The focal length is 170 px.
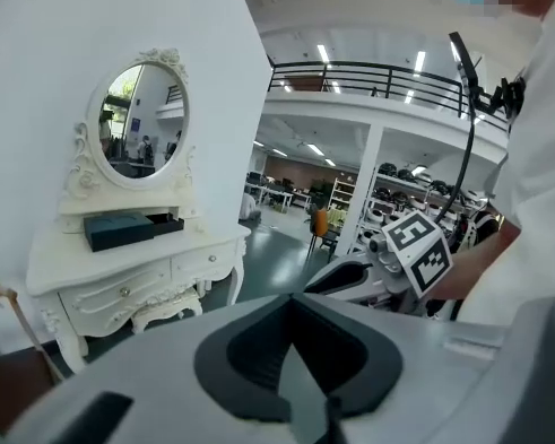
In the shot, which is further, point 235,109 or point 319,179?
point 319,179

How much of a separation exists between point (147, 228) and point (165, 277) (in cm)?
19.5

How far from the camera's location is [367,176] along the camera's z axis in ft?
7.931

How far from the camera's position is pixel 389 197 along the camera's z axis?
2393mm

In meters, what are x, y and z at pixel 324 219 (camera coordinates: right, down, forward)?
(0.676, -0.030, 2.371)

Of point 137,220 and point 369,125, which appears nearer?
point 137,220

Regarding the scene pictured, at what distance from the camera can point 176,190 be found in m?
0.894

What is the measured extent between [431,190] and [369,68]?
2.482m

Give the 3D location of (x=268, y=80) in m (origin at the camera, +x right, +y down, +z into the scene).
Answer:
(-0.088, -1.208, 1.198)

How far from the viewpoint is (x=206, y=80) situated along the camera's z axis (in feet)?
2.480

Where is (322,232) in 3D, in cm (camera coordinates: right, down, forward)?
(64.1, 14.8, 236.8)

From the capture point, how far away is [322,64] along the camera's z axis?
249.7 centimetres

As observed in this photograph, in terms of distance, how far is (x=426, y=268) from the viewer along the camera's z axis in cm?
15.2

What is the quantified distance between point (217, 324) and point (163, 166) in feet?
3.231

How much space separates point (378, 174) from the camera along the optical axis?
92.76 inches

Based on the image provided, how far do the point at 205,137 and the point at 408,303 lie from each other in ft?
3.773

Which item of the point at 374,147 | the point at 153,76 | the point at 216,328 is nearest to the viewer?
the point at 216,328

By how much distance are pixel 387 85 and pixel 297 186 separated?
3748 millimetres

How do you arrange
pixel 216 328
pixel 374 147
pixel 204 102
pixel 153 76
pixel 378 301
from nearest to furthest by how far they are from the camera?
pixel 216 328 < pixel 378 301 < pixel 153 76 < pixel 204 102 < pixel 374 147

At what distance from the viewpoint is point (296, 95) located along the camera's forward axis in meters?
2.726

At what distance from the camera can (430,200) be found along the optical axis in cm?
213.7

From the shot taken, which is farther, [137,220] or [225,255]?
[225,255]

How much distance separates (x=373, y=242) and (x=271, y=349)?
0.667ft
